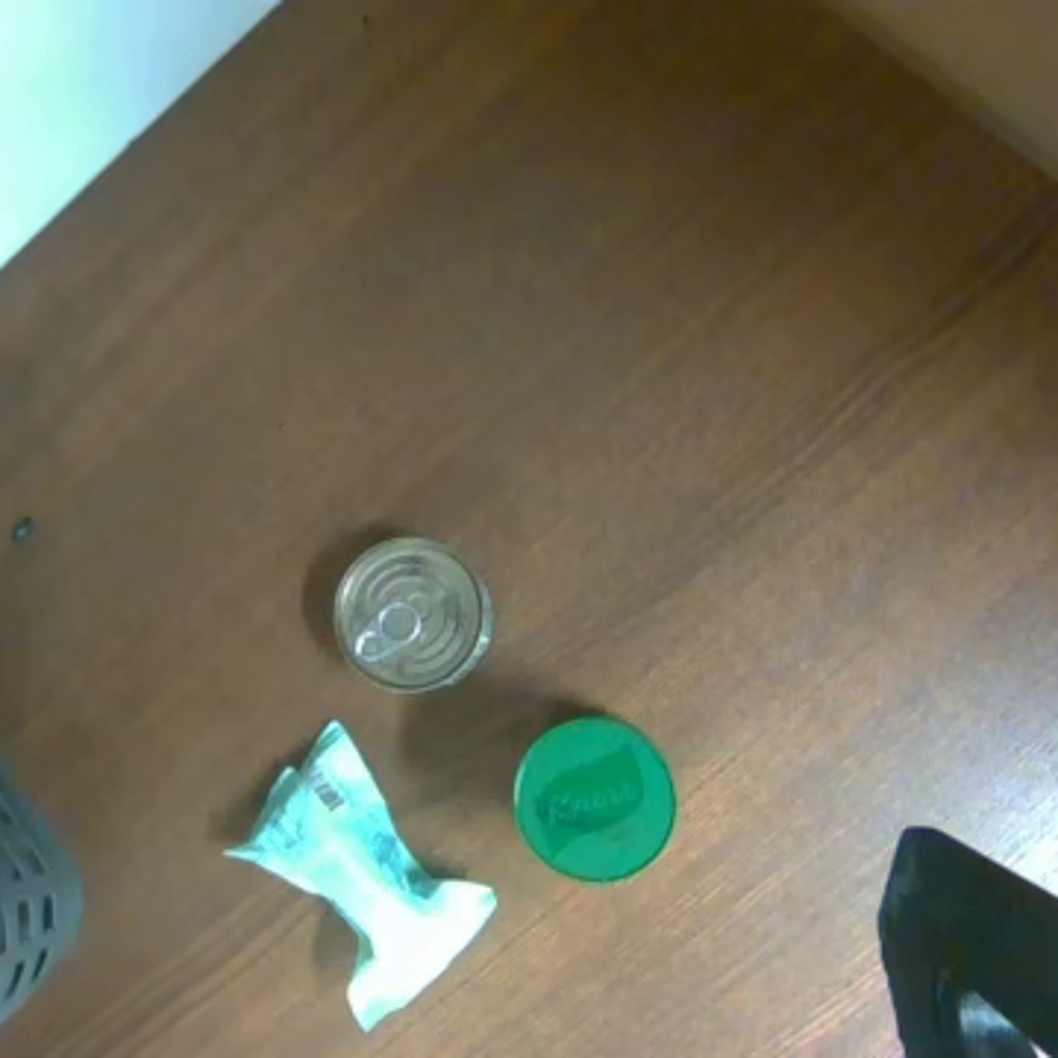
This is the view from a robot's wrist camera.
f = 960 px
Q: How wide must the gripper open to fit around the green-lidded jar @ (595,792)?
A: Approximately 63 mm.
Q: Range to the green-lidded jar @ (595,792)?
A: Looks like 388 mm.
